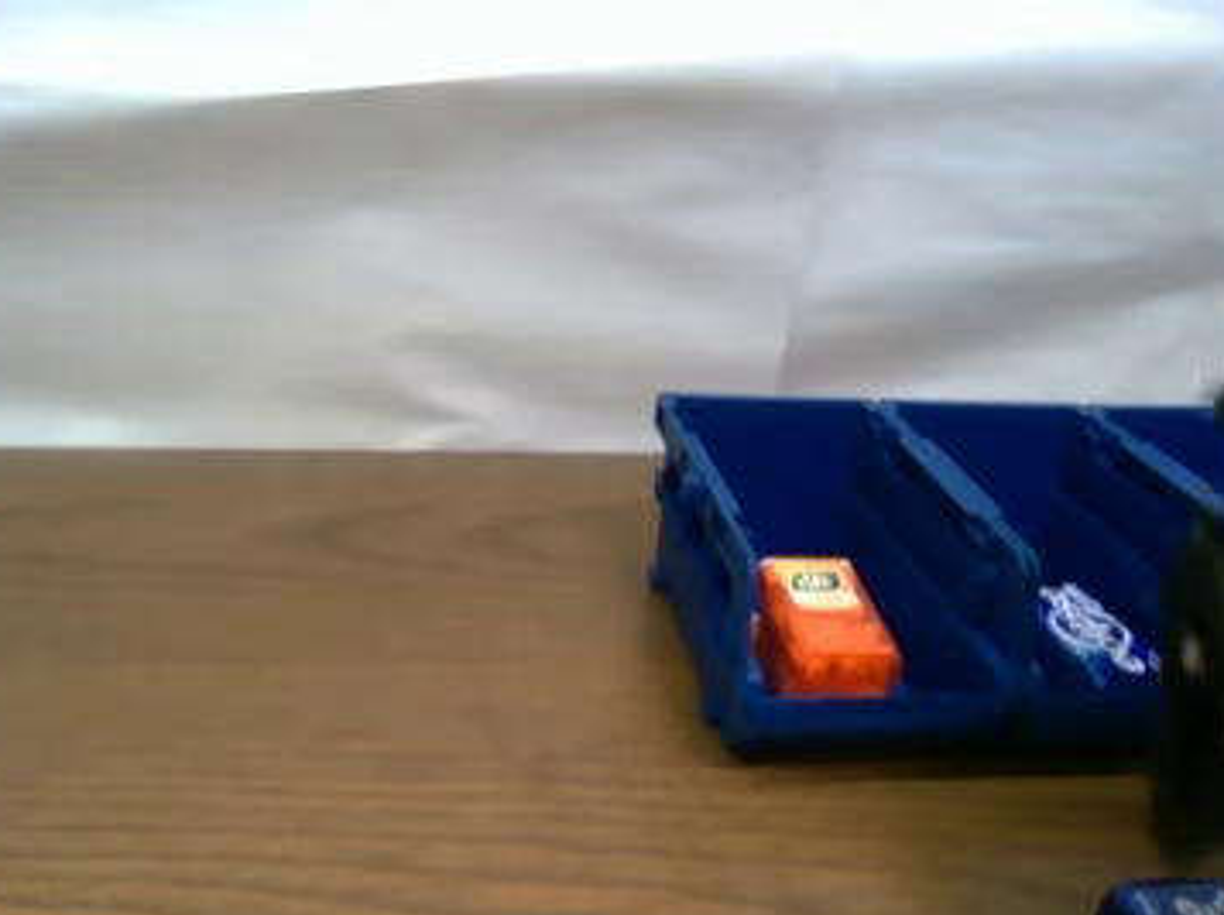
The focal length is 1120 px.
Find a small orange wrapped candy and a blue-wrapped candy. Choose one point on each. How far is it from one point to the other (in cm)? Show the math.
Small orange wrapped candy: pixel (821, 632), depth ≈ 39.5 cm
Blue-wrapped candy: pixel (1092, 632), depth ≈ 43.6 cm
Offset across the image ≈ 11.8 cm
Depth offset = 43.6 − 39.5 = 4.1 cm
Distance = √(offset across the image² + depth offset²) = √(11.8² + 4.1²) = 12.5 cm
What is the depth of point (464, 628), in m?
0.47
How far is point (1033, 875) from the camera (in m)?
0.36
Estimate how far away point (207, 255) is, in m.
0.56
